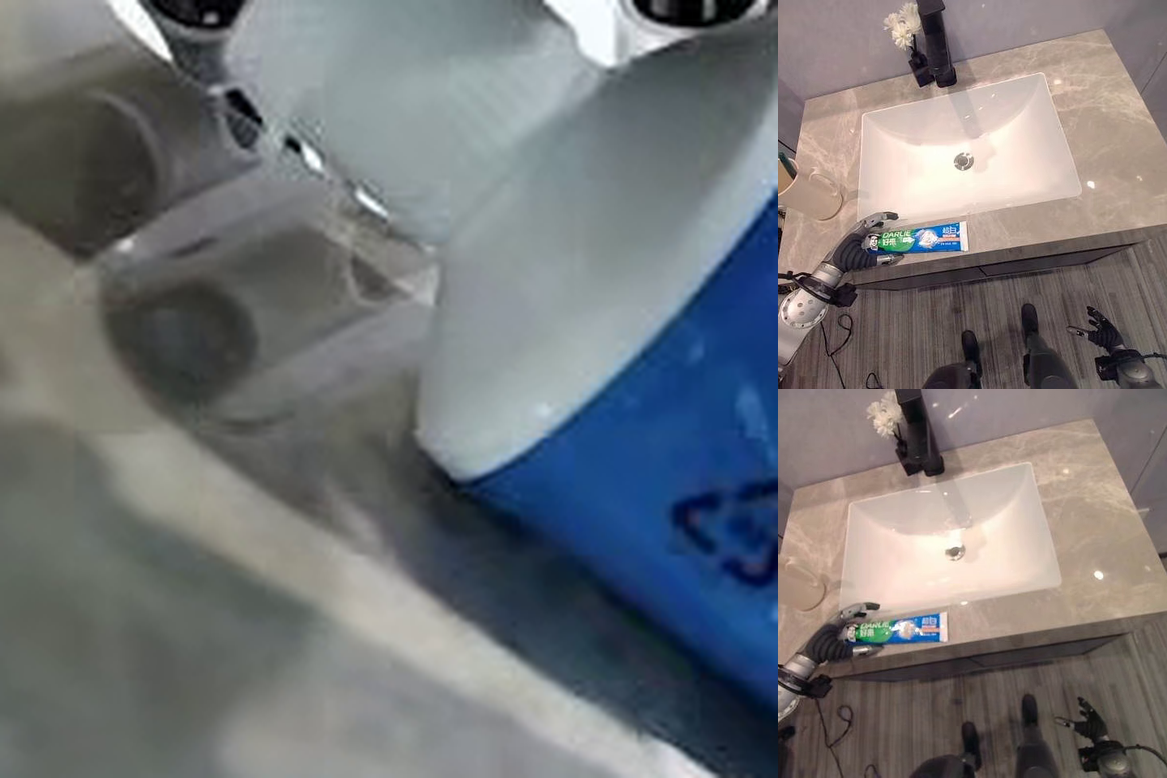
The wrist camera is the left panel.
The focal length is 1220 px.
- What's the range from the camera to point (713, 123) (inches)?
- 4.1 in
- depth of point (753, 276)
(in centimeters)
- 10.6 cm
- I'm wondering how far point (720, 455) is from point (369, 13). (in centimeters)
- 5.2 cm
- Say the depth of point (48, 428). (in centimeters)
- 11.3 cm
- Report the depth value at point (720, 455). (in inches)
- 4.5 in
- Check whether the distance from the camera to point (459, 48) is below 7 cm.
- no
